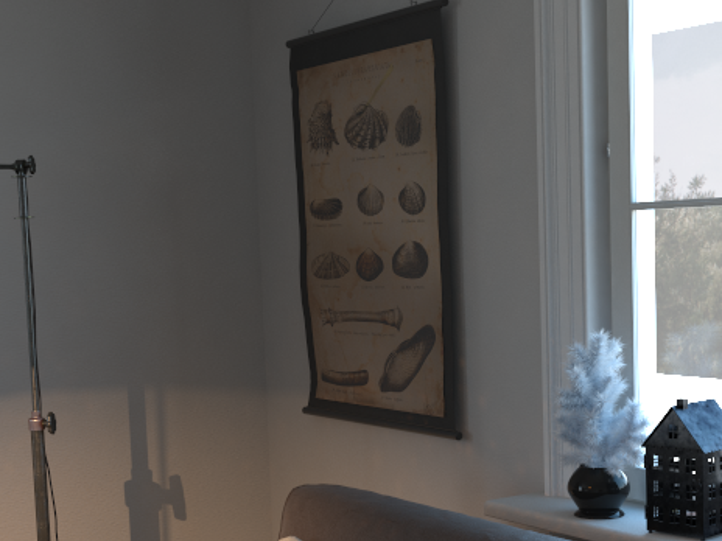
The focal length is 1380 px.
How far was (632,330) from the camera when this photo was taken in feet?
10.4

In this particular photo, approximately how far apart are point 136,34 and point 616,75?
1707mm

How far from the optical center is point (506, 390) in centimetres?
348

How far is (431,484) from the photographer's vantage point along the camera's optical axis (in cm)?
377

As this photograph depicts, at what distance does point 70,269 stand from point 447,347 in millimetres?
1245

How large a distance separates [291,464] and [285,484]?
9 cm

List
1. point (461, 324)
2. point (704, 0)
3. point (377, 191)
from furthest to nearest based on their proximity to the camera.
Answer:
point (377, 191) > point (461, 324) > point (704, 0)

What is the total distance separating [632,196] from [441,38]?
2.40ft

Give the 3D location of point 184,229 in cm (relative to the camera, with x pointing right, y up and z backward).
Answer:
(-56, 13, -437)

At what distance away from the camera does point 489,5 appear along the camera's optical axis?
11.4 feet

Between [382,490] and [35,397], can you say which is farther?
[382,490]

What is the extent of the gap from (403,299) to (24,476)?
1282 mm

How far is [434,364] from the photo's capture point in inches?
144

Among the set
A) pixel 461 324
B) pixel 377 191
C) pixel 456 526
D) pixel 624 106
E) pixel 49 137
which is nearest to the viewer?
pixel 456 526

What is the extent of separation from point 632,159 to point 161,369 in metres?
1.80

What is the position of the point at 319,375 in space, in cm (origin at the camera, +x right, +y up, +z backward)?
(-13, -32, -419)

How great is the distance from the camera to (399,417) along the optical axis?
3823 millimetres

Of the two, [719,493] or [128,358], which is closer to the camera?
[719,493]

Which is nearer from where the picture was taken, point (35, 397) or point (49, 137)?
point (35, 397)

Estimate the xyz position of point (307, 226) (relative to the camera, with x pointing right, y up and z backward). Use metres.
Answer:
(-0.16, 0.13, -4.18)

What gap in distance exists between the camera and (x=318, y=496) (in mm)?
3178

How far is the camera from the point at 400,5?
3797 millimetres

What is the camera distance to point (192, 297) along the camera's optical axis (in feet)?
14.4
